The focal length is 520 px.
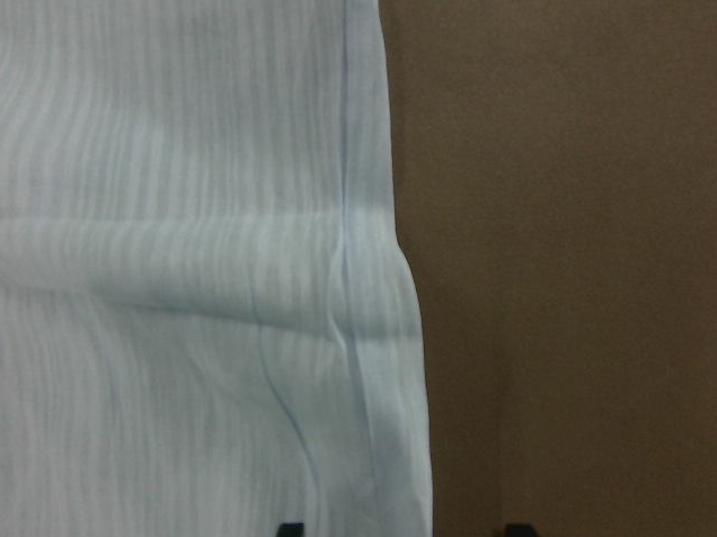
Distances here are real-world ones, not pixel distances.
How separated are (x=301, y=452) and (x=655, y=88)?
0.147 metres

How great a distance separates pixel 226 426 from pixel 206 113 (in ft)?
0.307

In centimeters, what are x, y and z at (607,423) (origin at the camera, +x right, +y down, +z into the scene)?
(7.0, 4.4, 14.8)

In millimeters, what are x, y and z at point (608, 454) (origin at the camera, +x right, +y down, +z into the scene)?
(71, 53, 147)

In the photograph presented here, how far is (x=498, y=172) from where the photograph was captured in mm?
152

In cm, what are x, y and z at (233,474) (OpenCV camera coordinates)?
(-3.6, 6.0, 15.2)

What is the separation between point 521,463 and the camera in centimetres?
14.9

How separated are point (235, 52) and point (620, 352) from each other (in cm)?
14.2

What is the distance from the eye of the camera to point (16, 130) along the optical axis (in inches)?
6.34

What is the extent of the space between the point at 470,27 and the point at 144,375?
0.141 metres

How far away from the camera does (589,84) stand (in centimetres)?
15.0

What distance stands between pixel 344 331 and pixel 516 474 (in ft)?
0.210

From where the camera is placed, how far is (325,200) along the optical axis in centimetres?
15.4

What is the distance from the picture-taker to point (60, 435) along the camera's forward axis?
0.157m

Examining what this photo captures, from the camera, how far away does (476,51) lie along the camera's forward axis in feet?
0.502

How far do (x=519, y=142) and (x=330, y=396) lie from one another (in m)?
0.092

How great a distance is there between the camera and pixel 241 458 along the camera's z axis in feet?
0.501

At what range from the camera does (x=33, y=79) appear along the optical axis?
0.162 metres
